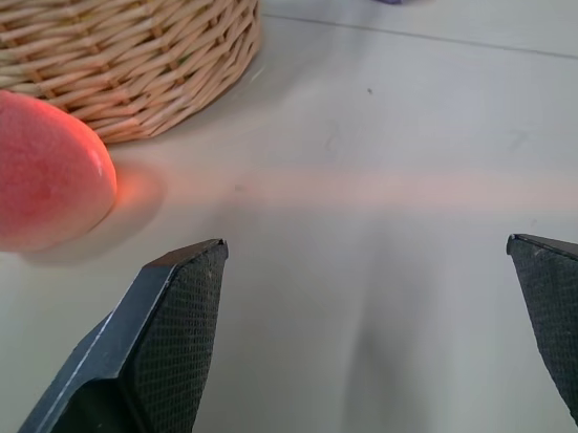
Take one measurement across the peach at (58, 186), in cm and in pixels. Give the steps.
Physical size ~ 5.7 cm
Edge pixels: (58, 109), (58, 242)
Apparent size = 242 - 109 = 133 px
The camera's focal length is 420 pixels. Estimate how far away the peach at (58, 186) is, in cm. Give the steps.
Distance = focal length * physical size / apparent size = 420 * 5.7 / 133 = 18.0 cm
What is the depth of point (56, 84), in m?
0.192
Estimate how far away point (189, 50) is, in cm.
21.1
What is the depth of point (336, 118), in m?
0.239
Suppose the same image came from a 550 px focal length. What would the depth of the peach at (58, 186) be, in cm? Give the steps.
Distance = focal length * physical size / apparent size = 550 * 5.7 / 133 = 23.6 cm
